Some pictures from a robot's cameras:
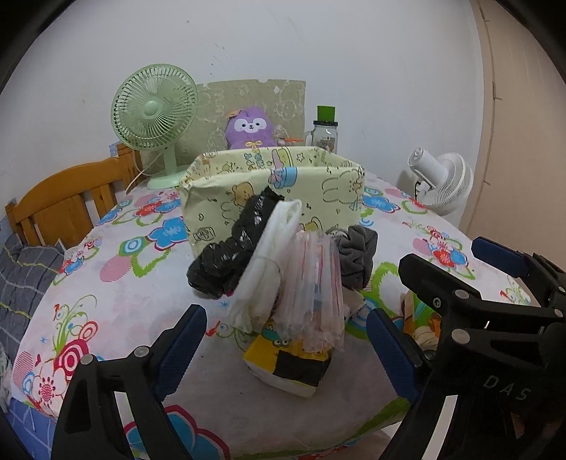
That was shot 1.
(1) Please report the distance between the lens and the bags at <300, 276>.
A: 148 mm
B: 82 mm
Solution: A
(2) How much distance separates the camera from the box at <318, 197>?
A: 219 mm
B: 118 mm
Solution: A
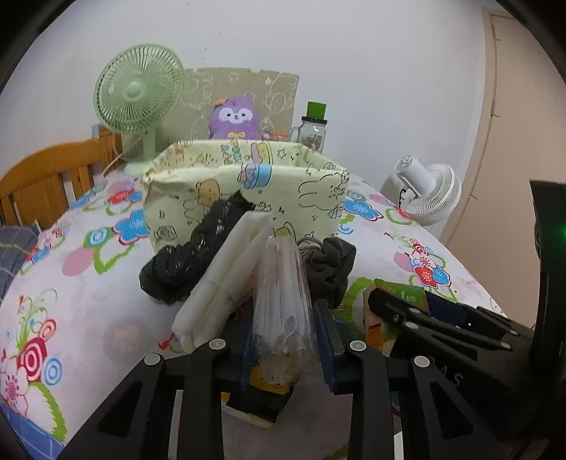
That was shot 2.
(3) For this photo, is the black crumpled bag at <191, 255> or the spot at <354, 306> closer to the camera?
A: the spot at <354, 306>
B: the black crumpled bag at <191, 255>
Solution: B
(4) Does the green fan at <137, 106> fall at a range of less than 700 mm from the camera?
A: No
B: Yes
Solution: B
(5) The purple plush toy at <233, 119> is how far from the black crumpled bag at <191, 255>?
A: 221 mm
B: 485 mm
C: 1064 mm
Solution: B
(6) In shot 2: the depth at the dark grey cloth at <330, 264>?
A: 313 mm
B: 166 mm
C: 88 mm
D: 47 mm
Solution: B
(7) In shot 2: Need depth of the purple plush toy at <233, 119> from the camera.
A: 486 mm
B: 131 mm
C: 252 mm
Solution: A
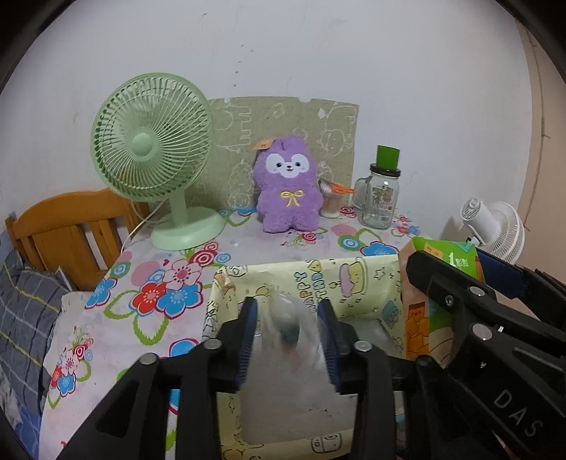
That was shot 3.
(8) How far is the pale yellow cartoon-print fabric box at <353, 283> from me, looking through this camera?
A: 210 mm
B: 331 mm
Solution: A
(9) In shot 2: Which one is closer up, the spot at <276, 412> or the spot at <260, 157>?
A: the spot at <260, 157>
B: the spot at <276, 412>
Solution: B
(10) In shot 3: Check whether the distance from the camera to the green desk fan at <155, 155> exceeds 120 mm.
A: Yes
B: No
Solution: A
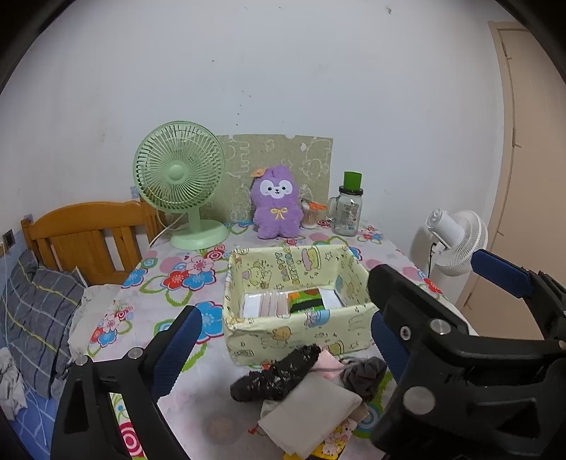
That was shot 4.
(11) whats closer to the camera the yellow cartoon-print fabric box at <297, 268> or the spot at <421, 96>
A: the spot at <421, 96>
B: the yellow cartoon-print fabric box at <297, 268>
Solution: B
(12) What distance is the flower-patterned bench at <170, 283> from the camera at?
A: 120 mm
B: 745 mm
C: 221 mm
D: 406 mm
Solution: D
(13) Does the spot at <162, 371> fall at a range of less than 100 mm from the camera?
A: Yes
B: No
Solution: A
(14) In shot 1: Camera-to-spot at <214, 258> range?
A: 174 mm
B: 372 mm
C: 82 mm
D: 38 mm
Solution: A
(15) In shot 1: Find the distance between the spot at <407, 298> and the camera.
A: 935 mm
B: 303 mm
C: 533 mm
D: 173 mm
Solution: D
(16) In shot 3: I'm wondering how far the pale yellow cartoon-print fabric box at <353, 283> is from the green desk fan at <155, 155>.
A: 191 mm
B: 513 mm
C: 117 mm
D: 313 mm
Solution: D
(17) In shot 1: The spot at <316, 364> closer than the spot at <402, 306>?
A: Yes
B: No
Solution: A
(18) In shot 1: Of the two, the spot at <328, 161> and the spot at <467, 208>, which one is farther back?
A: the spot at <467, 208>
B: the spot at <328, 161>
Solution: A
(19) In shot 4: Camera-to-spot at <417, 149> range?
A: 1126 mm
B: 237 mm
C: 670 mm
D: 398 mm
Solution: C
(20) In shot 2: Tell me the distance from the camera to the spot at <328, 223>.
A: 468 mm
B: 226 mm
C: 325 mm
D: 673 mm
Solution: B
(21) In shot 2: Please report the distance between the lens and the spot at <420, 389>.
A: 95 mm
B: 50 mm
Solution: B
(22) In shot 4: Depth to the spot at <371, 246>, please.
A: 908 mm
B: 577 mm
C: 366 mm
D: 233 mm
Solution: B
